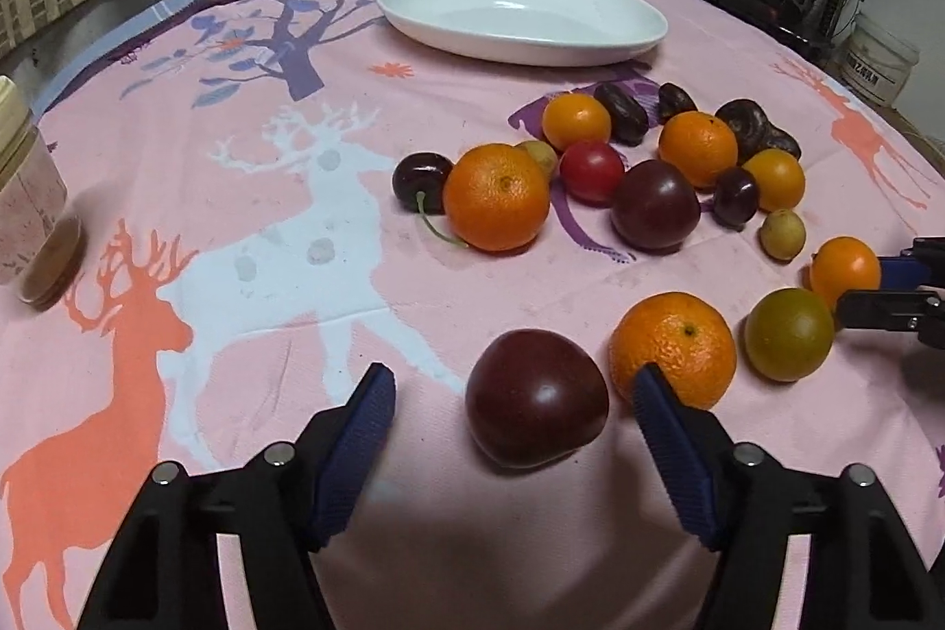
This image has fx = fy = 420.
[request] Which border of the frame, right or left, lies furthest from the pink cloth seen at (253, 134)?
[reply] Right
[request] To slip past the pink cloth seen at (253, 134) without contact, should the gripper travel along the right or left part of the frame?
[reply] Right
